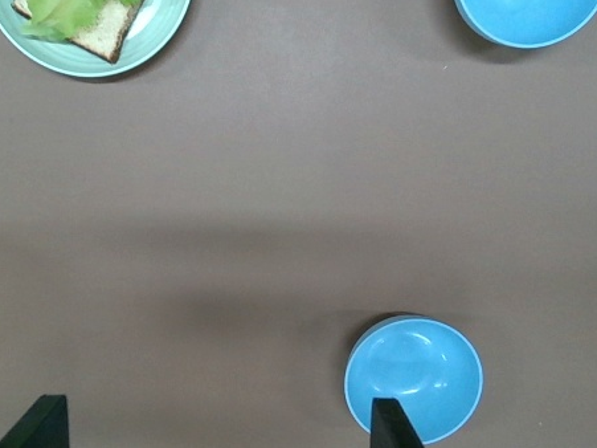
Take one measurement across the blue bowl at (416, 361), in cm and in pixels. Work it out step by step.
True size ≈ 13.0 cm
Opposite edges: (348, 363), (480, 392)
Size in the image = √((480 - 348)² + (392 - 363)²) = 135 px
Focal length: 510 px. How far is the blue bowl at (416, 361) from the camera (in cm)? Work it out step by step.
Distance from the camera = focal length · true size / size in the image = 510 · 13.0 / 135 = 49.1 cm
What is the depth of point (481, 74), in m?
0.50
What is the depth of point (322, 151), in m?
0.52
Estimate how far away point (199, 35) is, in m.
0.50
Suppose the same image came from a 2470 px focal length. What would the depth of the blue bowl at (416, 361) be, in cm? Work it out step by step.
Distance from the camera = focal length · true size / size in the image = 2470 · 13.0 / 135 = 237.9 cm
